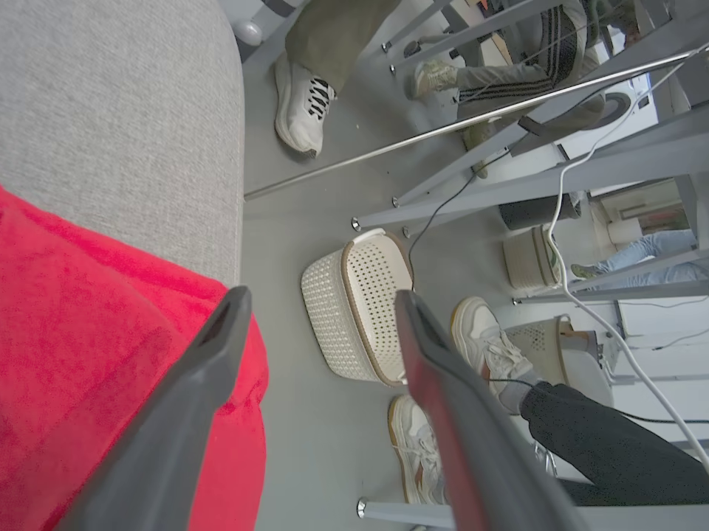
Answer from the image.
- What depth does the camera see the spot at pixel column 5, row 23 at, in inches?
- The spot at pixel column 5, row 23 sits about 5.6 in away.
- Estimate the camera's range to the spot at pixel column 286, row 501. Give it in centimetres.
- 81.5 cm.
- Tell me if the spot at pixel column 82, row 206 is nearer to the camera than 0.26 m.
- Yes
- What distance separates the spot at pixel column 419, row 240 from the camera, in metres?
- The depth is 1.419 m.
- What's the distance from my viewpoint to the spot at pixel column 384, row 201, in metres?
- The camera is 1.238 m from the spot at pixel column 384, row 201.
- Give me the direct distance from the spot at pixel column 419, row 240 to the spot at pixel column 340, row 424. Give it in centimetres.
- 73.6 cm or so.
